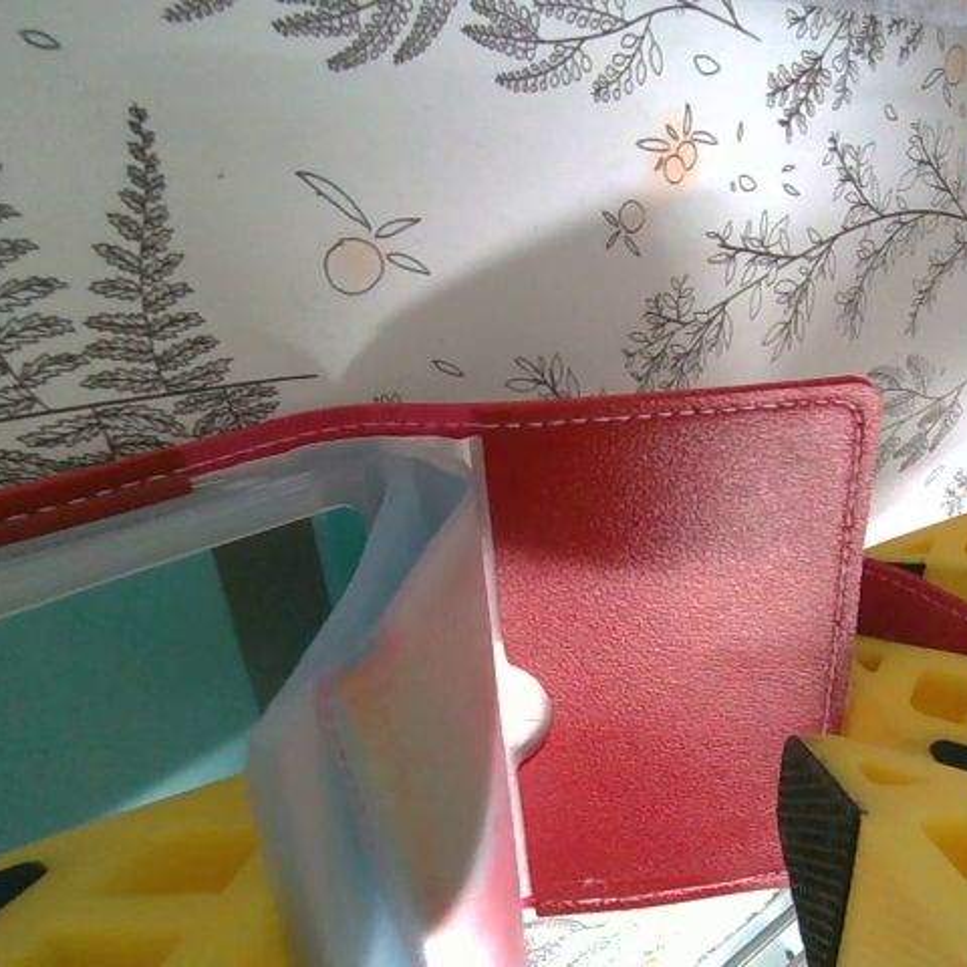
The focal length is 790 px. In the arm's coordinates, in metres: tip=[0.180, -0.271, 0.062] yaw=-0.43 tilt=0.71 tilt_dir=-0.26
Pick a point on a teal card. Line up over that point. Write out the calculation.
Teal card: pixel (109, 645)
Spot straight below the gripper: (397, 619)
Offset right in the picture ≈ -0.042 m
Offset up in the picture ≈ 0.015 m, ignoring height (the point only appears below the landing spot because of the viewpoint)
Picture right, in the arm's axes = (cos(yaw), sin(yaw)) = (cos(-0.43), sin(-0.43)) = (0.909, -0.417)
Picture up, in the arm's axes = (-sin(yaw), cos(yaw)) = (0.417, 0.909)
Move = offset right · picture right + offset up · picture up = -0.042 · (0.909, -0.417) + 0.015 · (0.417, 0.909) = (-0.032, 0.031) m
Goal = tip + move = (0.180, -0.271) + (-0.032, 0.031) = (0.148, -0.240) m
Length of the move = √((-0.032)² + 0.031²) = 0.045 m
Lined up before the move (within 0.02 m)? 0.045 ≥ 0.02, so no
